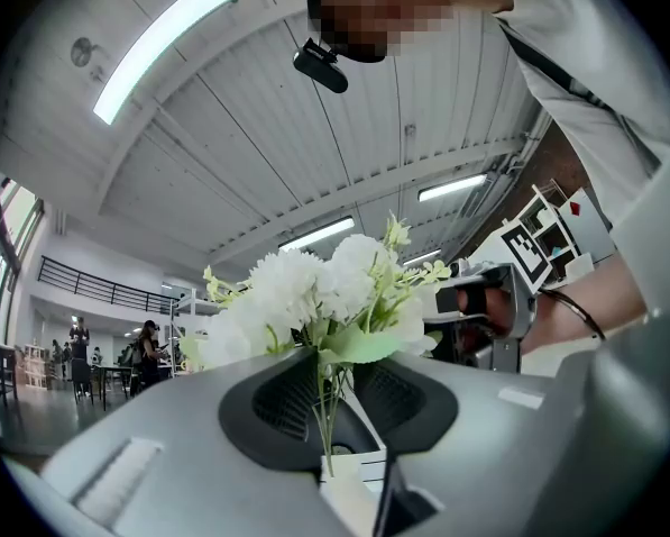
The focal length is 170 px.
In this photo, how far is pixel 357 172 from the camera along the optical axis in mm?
1999

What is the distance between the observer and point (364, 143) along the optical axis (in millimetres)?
1625

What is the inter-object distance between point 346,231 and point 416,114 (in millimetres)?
2265

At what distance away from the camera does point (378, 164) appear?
1953mm

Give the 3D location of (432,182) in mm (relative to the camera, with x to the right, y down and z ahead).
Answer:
(1633, -1436, 2422)

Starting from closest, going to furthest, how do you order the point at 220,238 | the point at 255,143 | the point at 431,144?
1. the point at 255,143
2. the point at 431,144
3. the point at 220,238

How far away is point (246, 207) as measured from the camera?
203.1 cm

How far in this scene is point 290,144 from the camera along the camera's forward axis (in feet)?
4.760

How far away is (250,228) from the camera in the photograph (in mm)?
2445

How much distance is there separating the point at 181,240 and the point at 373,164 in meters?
3.067

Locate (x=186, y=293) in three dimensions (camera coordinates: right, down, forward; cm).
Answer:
(-699.3, 122.8, 652.8)

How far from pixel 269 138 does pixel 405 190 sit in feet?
7.035

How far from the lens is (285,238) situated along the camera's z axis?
2.939 m

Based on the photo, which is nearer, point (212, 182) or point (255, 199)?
point (212, 182)

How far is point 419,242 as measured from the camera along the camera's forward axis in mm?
4588

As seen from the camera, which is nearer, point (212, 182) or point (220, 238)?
point (212, 182)

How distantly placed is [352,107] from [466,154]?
6.180ft

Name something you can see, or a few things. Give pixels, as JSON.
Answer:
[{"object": "thin green stems", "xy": [327, 412]}]
